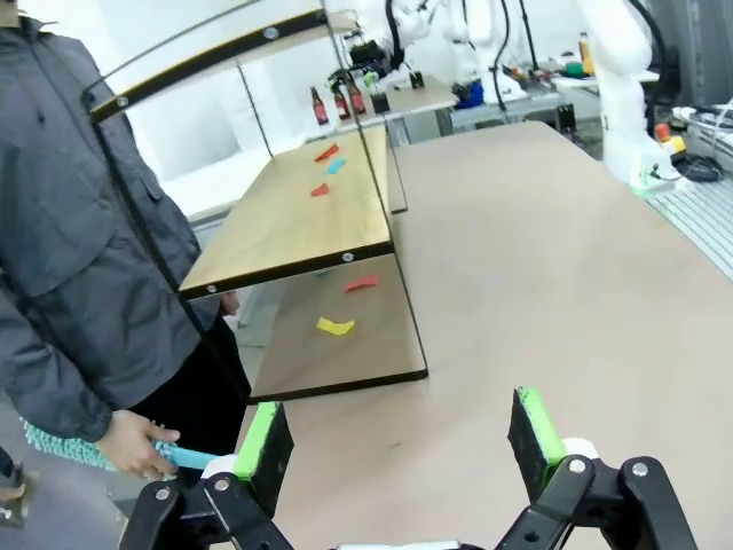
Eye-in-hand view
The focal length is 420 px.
- Tell me the distance from the camera to pixel (192, 61). I need it in inches. Digits only.
= 9.6
- Tell me the distance from the camera to pixel (677, 324). I need it in inches. Digits only.
= 14.2
- Tell me the distance from the camera to pixel (227, 175). I need it in inches. Digits only.
= 53.6
- Tell me the distance from the camera to the teal duster near (69, 450). I need it in inches. Digits only.
= 18.9
- Tell me the distance from the camera to pixel (65, 303). I need it in inches. Digits only.
= 17.8
